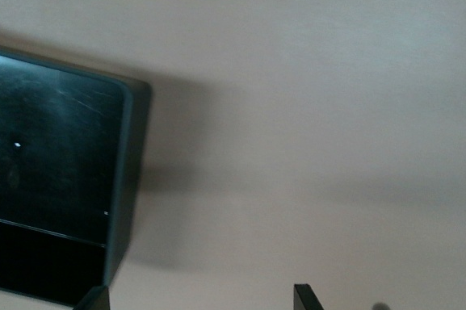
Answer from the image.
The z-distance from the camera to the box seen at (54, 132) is 13.6 in.
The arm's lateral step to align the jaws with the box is 6.8 in left.
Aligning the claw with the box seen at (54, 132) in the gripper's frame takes 6.8 in left and 3.4 in up.
